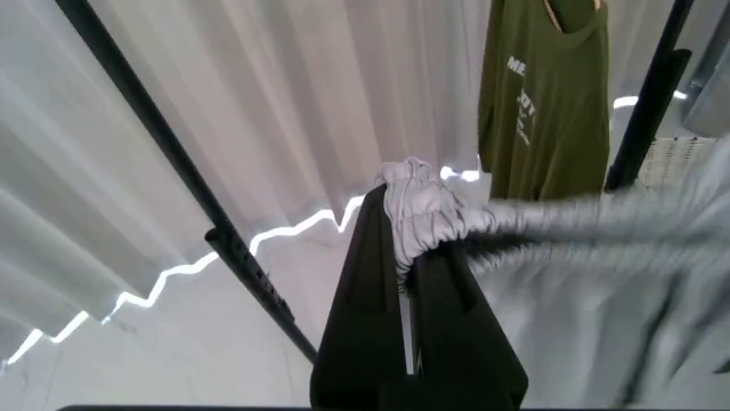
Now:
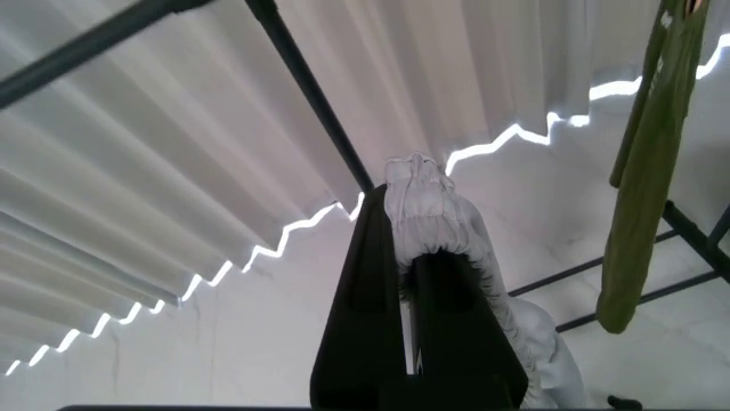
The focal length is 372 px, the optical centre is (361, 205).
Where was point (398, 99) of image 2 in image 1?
[295, 140]
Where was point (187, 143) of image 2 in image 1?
[36, 163]
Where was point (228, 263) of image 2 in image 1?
[83, 313]
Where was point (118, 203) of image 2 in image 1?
out of view
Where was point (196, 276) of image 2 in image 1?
[35, 332]
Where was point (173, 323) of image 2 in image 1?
out of view
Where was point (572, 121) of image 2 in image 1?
[464, 176]
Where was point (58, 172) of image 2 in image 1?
out of view
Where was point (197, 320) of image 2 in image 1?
[24, 390]
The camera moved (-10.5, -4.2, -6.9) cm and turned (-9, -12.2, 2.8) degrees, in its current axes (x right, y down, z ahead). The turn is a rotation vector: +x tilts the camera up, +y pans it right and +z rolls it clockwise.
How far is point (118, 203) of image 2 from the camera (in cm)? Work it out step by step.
Match in image 1: out of view, so can't triangulate
Estimated depth ≈ 127.0 cm
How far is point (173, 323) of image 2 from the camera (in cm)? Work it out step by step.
Match in image 1: out of view, so can't triangulate
Estimated depth ≈ 161.9 cm
